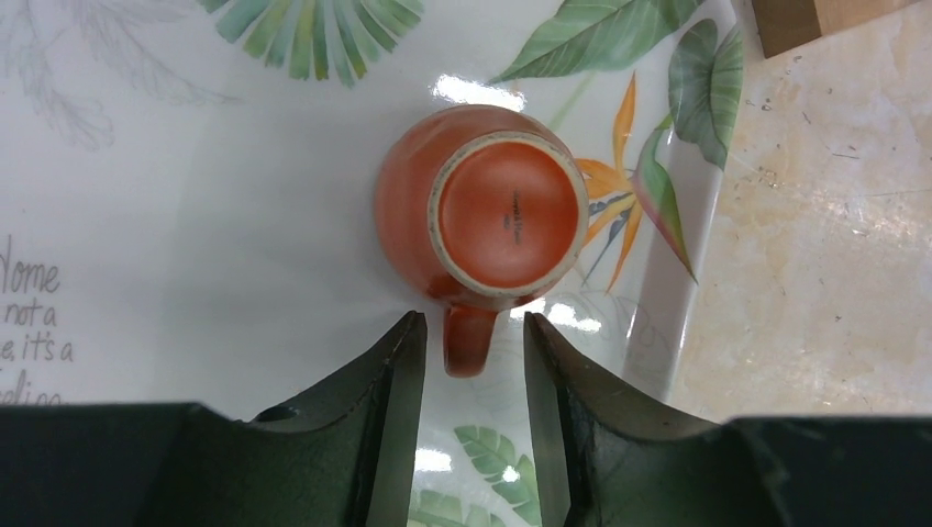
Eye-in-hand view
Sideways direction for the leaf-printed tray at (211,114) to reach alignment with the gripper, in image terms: right.
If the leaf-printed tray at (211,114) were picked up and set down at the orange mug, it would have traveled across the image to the right.
